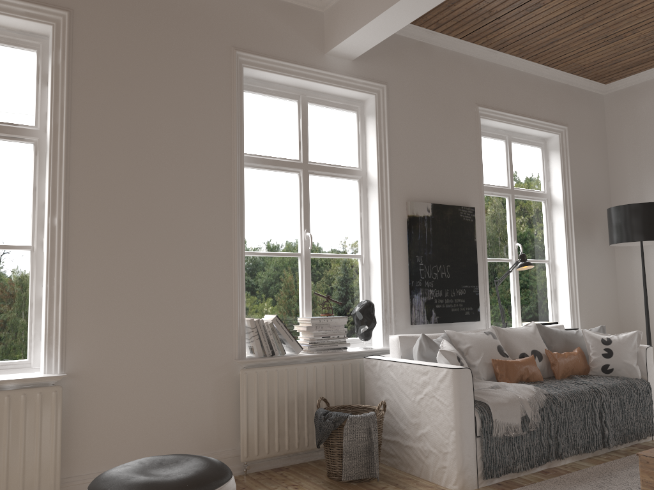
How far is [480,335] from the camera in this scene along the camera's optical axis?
12.6 ft

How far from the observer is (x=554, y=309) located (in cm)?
529

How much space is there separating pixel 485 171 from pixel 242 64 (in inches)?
96.3

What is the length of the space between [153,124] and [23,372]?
4.96 feet

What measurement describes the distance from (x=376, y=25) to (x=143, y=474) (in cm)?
286

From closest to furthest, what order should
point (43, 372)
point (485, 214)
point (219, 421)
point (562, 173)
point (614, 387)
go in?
point (43, 372)
point (219, 421)
point (614, 387)
point (485, 214)
point (562, 173)

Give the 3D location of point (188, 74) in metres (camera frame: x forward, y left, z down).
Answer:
(3.40, 0.83, -1.02)

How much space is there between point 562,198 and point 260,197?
3.04 meters

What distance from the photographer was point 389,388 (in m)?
3.44

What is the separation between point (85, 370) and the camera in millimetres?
2947

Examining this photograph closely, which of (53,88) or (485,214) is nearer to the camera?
(53,88)

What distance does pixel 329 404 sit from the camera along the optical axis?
3.45 m

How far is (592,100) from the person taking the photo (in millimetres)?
5638

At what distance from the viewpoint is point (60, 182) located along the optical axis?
2975 millimetres

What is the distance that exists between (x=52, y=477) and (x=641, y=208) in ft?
15.1

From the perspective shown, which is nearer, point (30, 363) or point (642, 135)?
point (30, 363)

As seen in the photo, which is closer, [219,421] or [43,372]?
[43,372]

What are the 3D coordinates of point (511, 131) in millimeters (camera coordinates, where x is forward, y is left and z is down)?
(5209, -1701, -1043)

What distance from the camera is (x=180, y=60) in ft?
11.1

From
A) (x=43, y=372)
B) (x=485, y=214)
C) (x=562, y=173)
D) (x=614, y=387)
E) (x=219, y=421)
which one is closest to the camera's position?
(x=43, y=372)

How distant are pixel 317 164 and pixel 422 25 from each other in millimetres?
1401

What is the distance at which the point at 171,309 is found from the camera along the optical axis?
10.6 ft

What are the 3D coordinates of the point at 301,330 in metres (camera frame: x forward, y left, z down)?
(3.76, 0.17, 0.57)
